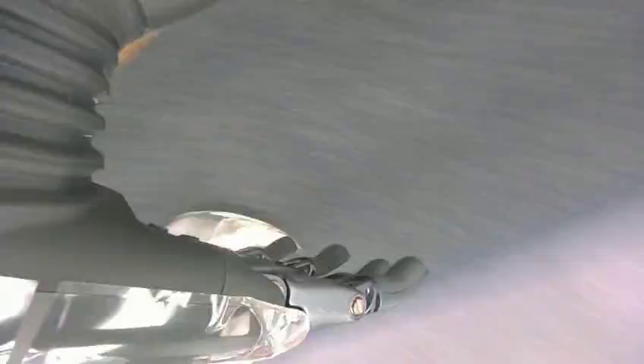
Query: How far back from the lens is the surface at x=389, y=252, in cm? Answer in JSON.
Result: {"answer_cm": 77.7}
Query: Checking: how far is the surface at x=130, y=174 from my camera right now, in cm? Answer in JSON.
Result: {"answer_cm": 65.5}
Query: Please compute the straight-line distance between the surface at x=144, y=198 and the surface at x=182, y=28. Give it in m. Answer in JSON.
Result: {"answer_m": 0.349}
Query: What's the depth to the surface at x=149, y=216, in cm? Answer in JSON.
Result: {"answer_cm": 69.7}
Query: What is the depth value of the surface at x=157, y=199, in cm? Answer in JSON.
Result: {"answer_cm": 68.2}
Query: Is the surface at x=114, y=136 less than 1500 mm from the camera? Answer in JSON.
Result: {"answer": true}
